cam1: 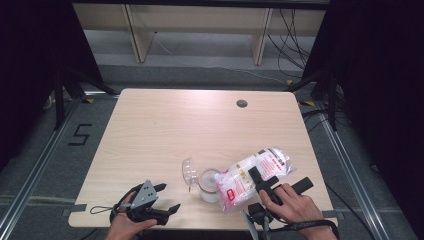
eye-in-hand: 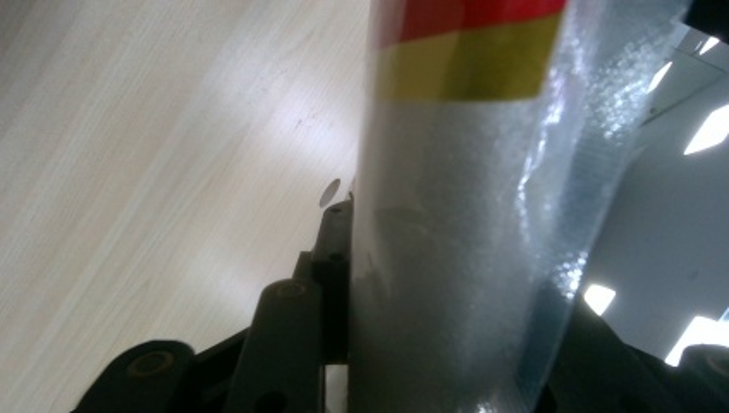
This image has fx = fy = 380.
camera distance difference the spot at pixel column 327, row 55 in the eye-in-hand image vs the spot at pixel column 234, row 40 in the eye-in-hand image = 7 cm
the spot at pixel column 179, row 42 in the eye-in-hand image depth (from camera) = 20 cm
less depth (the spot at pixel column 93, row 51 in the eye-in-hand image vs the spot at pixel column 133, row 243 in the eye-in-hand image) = The spot at pixel column 93, row 51 in the eye-in-hand image
